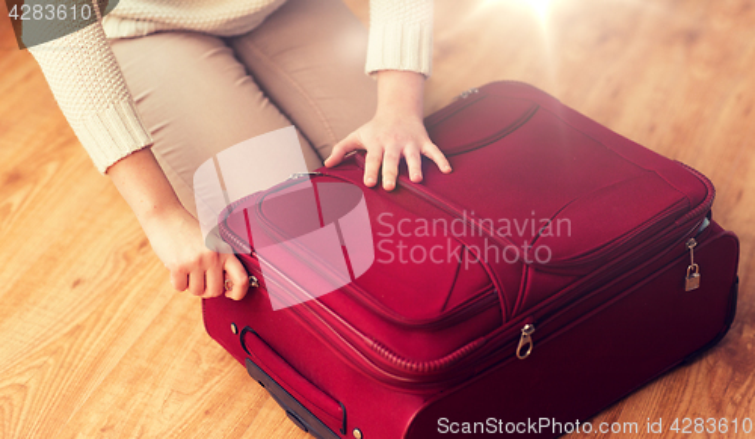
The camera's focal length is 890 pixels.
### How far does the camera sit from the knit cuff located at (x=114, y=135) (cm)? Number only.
101.8

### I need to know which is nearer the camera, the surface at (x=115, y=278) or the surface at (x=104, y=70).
surface at (x=104, y=70)

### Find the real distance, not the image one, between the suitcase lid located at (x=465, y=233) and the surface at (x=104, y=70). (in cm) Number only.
45.1

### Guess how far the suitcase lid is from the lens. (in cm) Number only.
94.9

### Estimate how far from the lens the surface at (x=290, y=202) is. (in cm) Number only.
99.5

